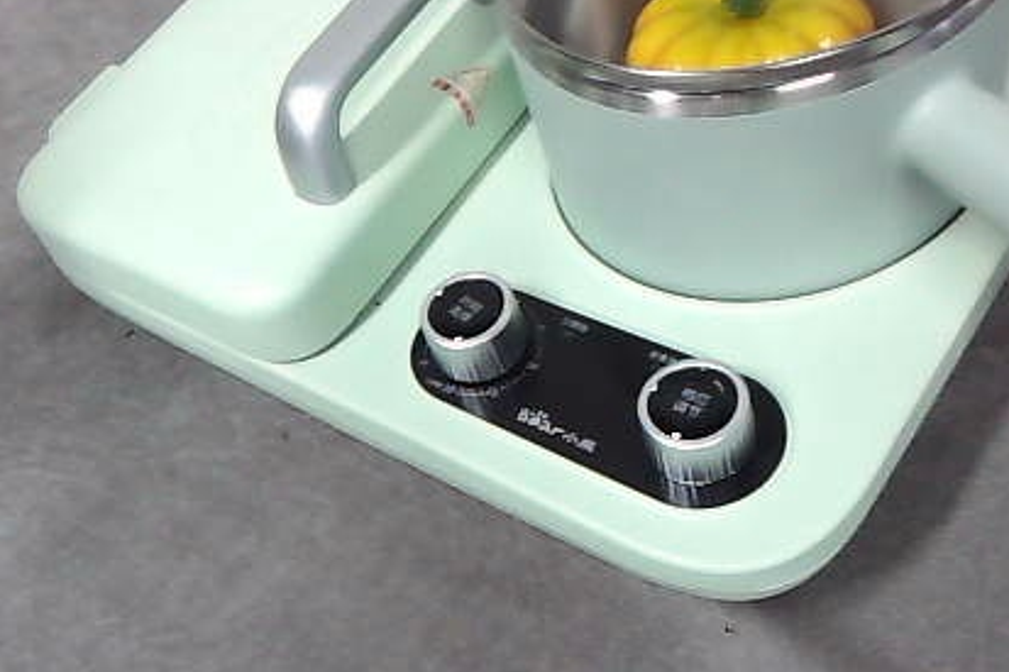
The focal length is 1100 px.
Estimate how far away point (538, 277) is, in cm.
39.1
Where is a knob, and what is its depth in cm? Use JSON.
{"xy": [472, 321], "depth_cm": 36.3}
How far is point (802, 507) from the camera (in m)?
0.317
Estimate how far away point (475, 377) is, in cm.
36.6
